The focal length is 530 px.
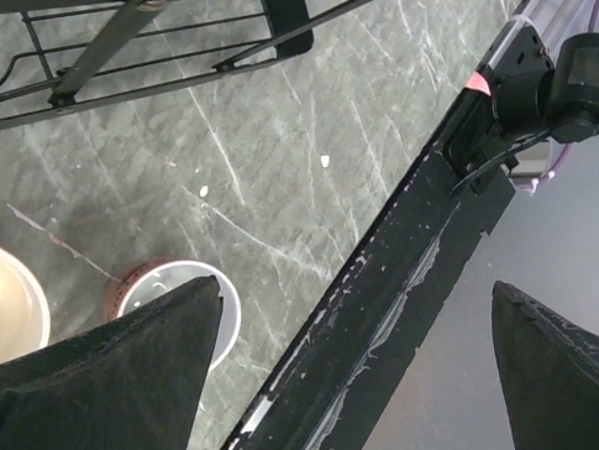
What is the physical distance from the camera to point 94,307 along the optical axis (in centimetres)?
36.6

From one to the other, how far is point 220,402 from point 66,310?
0.426 ft

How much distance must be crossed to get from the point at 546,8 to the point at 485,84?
0.502ft

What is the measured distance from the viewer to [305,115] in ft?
1.434

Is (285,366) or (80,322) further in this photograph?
(285,366)

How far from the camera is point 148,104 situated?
37.7cm

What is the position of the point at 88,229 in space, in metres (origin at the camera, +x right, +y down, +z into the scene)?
(-0.132, 0.003, 0.362)

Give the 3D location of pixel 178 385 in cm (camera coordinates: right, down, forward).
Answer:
(-2.6, 3.6, 12.3)

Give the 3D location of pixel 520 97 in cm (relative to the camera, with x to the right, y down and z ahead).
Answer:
(21.8, -12.6, 50.1)

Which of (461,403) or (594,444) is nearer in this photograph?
(594,444)

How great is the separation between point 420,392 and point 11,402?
0.489m

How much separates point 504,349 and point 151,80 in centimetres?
31.9

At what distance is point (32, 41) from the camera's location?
1.062 feet

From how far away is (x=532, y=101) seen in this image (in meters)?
0.486

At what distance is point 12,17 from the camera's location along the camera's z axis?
0.336 meters

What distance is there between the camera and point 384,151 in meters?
0.479

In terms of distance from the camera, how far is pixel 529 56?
562mm

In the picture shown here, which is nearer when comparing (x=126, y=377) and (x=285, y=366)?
(x=126, y=377)

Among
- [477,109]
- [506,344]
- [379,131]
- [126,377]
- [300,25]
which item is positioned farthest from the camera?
[477,109]

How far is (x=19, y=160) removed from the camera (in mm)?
342

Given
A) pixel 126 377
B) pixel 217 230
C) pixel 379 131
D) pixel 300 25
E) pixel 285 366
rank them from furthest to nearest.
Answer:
1. pixel 379 131
2. pixel 285 366
3. pixel 217 230
4. pixel 300 25
5. pixel 126 377

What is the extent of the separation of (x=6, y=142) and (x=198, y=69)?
0.423ft

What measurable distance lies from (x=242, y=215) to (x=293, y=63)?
0.127 metres
